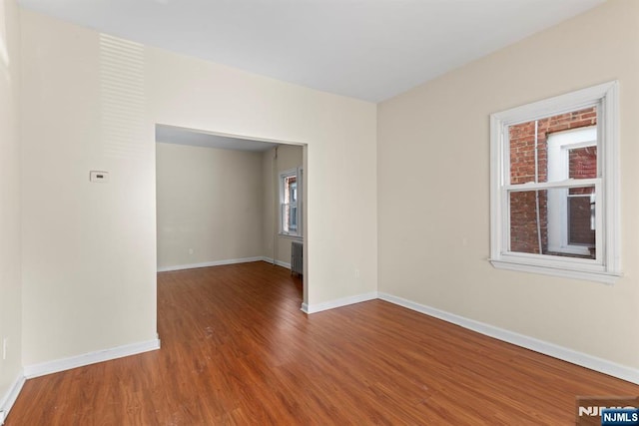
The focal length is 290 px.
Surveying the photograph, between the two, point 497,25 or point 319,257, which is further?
point 319,257

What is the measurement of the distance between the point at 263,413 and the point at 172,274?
16.2 feet

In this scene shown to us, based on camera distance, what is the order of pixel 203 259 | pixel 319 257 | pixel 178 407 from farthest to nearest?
1. pixel 203 259
2. pixel 319 257
3. pixel 178 407

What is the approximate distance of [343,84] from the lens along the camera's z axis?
378cm

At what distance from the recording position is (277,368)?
2488 mm

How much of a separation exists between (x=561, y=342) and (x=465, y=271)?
3.34ft

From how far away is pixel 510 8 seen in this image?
93.4 inches

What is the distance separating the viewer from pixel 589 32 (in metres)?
2.42

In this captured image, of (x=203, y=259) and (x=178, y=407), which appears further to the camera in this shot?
(x=203, y=259)

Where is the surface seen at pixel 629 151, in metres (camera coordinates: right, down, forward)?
(2.39, -0.48, 2.24)

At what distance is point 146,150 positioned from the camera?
284 cm

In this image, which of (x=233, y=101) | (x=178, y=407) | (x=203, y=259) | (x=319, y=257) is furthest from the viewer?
(x=203, y=259)

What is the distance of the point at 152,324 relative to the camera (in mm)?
2871

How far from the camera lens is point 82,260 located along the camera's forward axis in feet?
8.45

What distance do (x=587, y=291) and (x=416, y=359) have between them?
1553mm

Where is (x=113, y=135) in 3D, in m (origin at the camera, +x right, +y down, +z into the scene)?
(-1.91, -0.72, 2.69)

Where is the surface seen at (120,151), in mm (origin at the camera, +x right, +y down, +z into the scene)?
(-1869, -581, 2727)

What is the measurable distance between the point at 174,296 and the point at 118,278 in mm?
1973

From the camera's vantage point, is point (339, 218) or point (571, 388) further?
point (339, 218)

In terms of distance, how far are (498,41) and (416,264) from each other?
265 centimetres

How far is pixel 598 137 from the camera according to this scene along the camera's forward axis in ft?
8.00

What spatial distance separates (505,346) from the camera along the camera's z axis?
2.86 meters

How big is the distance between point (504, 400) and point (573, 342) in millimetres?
1043
